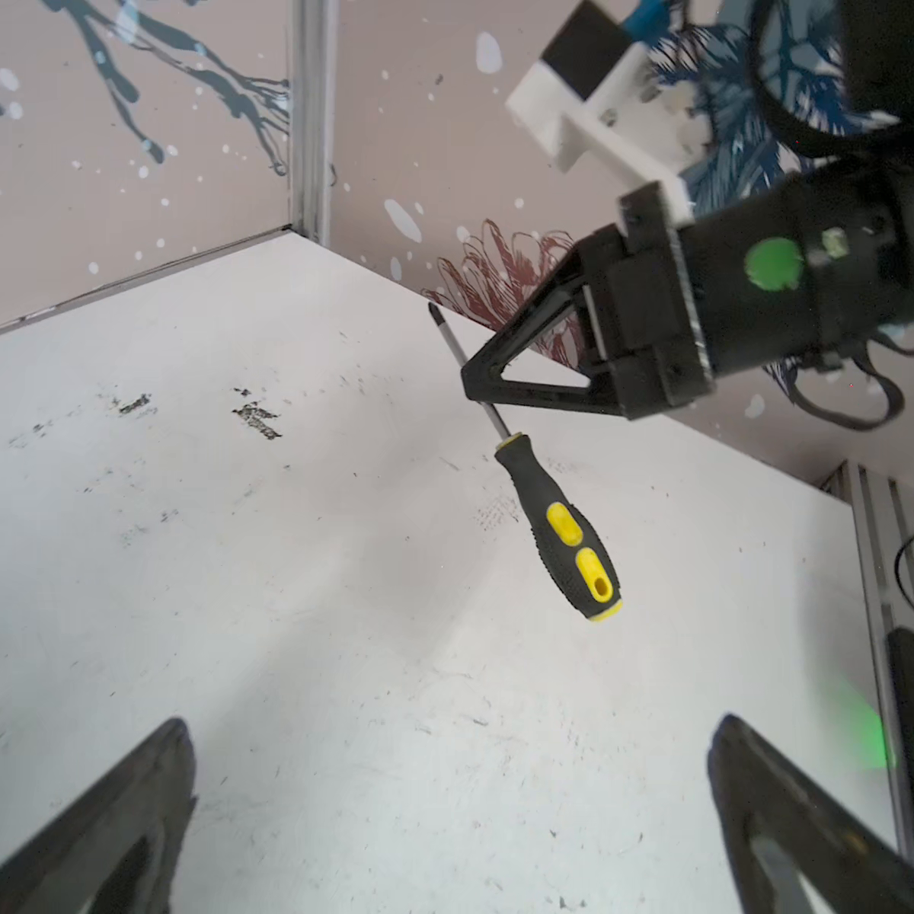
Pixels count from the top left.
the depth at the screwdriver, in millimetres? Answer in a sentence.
The screwdriver sits about 218 millimetres away.
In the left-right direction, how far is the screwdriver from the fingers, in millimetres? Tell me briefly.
From here, 52 millimetres right.
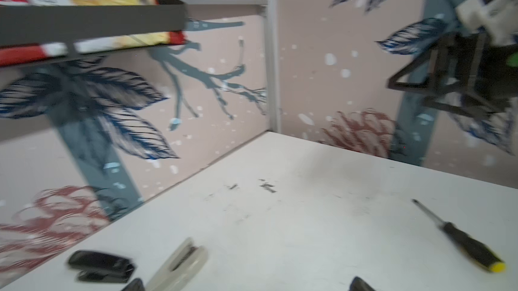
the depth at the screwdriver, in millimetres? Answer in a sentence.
The screwdriver sits about 302 millimetres away.
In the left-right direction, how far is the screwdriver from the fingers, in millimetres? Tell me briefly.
From here, 344 millimetres right.
